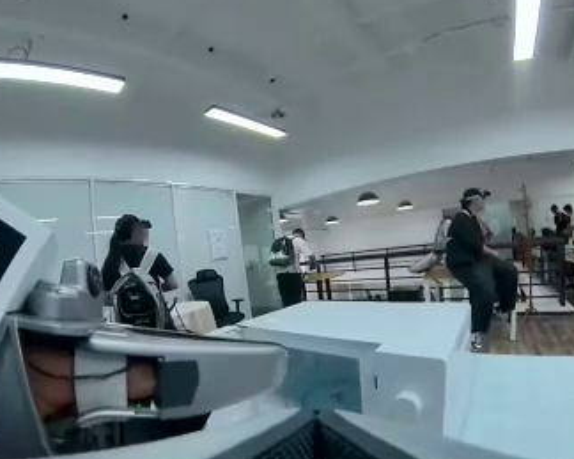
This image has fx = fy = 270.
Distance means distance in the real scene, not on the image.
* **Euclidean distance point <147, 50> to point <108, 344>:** 3.60 m
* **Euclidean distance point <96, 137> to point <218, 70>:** 1.70 m
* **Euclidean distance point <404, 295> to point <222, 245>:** 2.78 m
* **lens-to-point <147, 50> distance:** 2.65 m
